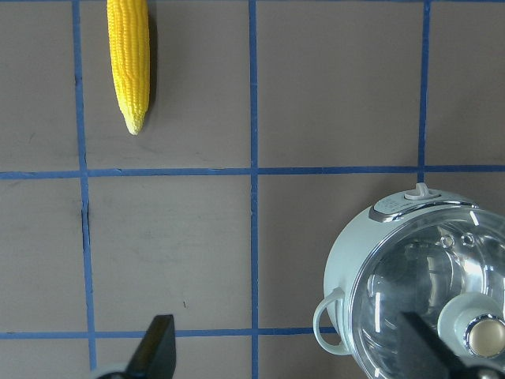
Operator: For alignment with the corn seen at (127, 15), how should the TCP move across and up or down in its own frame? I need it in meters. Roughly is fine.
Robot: left: 0.17 m, up: 0.24 m
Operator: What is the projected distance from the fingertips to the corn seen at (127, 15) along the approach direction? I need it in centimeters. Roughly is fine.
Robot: 32 cm
